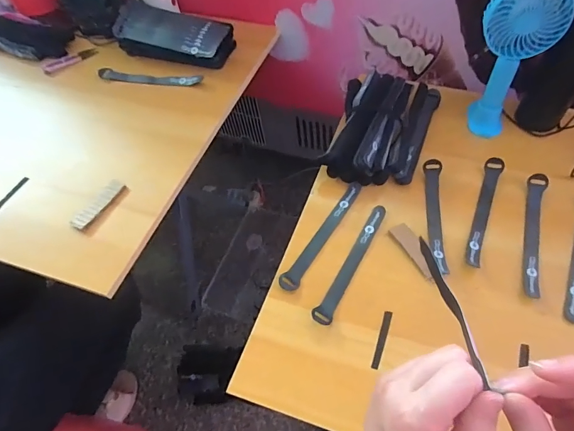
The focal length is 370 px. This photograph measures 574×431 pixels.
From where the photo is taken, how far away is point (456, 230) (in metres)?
0.497

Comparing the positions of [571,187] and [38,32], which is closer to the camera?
[571,187]

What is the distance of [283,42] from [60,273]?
626mm

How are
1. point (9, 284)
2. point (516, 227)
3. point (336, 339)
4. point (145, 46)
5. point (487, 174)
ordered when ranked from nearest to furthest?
point (336, 339) → point (516, 227) → point (487, 174) → point (9, 284) → point (145, 46)

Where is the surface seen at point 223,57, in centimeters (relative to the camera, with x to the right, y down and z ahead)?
(-11.5, -29.8, 73.3)

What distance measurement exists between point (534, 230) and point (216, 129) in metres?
0.512

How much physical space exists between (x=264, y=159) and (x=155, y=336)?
2.042 ft

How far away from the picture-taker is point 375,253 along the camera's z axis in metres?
0.495

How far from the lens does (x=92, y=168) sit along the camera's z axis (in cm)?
62.4

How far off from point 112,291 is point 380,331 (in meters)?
0.340

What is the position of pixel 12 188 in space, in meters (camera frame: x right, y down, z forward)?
(-0.413, -0.038, 0.607)

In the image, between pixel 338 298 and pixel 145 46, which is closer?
pixel 338 298

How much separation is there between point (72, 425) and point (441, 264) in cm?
71.9

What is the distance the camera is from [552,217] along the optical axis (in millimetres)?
486

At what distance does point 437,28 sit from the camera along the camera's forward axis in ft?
2.188

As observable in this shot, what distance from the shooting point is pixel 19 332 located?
59.4 centimetres

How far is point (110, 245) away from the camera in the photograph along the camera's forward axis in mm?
512

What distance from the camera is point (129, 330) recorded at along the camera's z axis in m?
0.711

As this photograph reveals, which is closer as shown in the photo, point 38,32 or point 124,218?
point 124,218

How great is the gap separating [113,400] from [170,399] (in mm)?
125

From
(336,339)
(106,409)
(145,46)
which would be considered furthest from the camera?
(106,409)

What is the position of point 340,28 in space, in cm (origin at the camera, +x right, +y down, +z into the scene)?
(11.3, -37.3, 75.5)

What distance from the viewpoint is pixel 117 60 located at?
78.8cm
